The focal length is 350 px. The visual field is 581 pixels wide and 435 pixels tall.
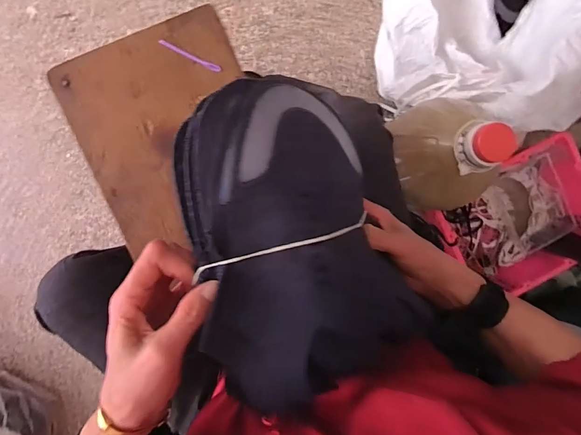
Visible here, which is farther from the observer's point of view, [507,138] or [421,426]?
[507,138]

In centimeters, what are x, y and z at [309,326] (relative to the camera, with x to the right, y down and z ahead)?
(1.4, 7.8, 25.1)

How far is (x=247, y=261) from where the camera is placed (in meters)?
0.255

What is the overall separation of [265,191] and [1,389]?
35.16 inches

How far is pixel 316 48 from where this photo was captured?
879mm

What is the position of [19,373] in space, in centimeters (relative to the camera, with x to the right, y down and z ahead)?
(-64.4, 37.0, 83.7)

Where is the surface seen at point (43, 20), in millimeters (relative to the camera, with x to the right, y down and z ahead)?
(-581, -463, 828)

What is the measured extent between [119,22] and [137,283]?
0.844 meters

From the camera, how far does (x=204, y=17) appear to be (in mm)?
452

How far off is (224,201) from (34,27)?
2.968 ft

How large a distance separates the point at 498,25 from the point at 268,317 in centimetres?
81.2

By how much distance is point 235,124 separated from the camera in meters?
0.263

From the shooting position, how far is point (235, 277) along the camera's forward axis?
9.87 inches

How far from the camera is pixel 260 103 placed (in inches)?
10.72

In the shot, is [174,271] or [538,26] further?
[538,26]

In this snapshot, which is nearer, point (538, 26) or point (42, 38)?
point (538, 26)

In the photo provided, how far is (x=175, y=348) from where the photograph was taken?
0.236 m

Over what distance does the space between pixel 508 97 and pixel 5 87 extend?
1.078m

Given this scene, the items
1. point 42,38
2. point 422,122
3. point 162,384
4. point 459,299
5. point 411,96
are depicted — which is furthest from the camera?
point 42,38

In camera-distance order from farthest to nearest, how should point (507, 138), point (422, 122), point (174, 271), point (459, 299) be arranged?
point (422, 122) > point (507, 138) > point (459, 299) > point (174, 271)

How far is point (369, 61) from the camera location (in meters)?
0.889

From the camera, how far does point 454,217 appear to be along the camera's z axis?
923 mm

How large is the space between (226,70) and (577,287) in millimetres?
988
